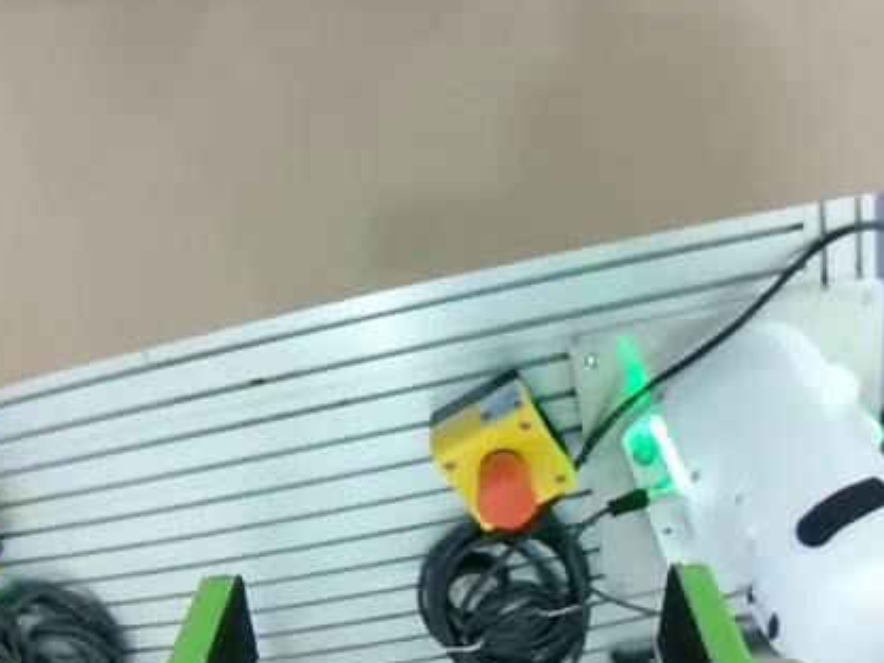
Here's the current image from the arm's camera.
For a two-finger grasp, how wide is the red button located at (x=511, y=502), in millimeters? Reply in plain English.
For the red button located at (x=511, y=502), the width is 34 millimeters.
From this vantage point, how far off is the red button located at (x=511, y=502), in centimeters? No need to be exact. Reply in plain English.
The range from the camera to the red button located at (x=511, y=502) is 47 centimeters.
